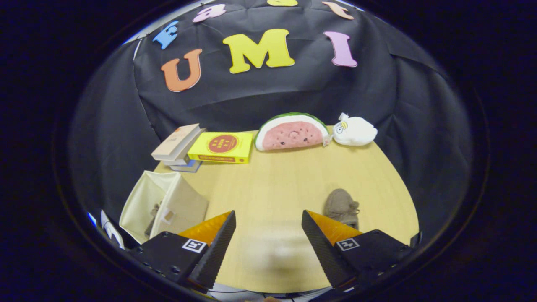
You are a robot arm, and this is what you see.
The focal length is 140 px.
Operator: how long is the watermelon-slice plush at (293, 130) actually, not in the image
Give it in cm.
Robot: I'd say 28.3 centimetres.
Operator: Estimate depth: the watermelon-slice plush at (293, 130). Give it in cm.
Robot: I'd estimate 50.8 centimetres.
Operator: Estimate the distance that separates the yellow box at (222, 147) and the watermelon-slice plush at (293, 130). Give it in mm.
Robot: They're about 299 millimetres apart.
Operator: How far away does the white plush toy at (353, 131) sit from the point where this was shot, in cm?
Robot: Maybe 47.1 centimetres.
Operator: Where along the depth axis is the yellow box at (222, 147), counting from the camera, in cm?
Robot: The camera is 54.0 centimetres from the yellow box at (222, 147).
